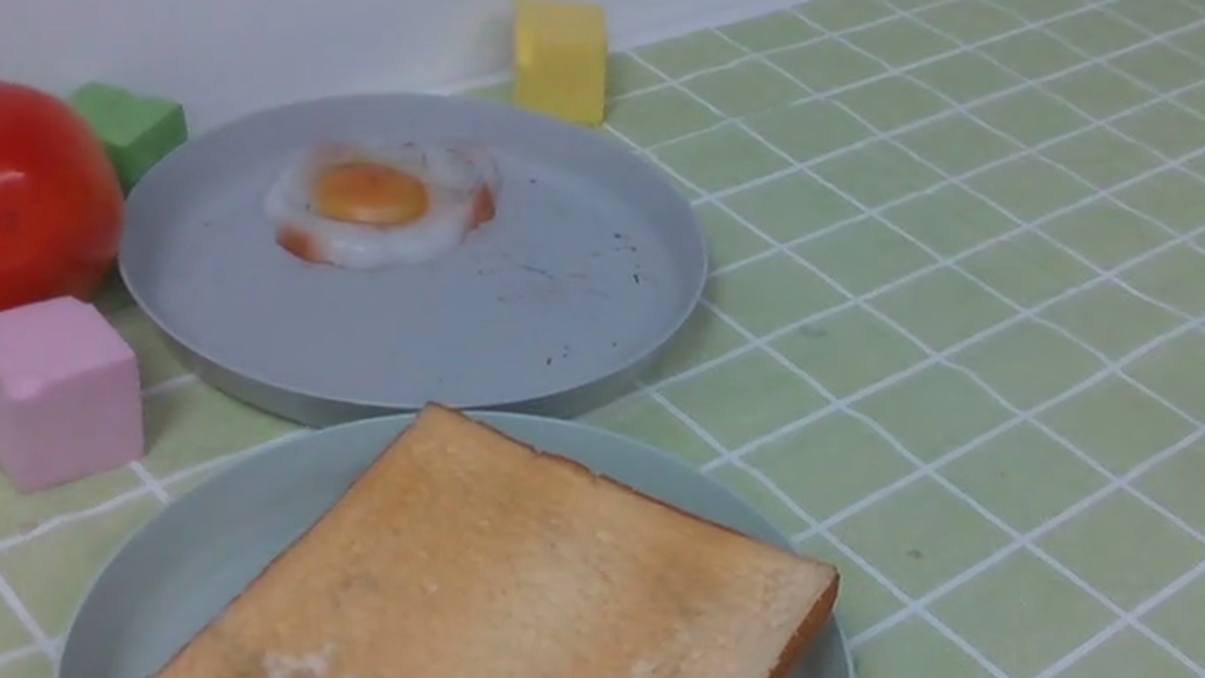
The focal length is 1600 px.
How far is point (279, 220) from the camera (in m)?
0.579
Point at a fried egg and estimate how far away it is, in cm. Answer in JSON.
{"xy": [371, 204], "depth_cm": 57.9}
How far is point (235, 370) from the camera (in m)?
0.485
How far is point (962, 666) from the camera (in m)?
0.458
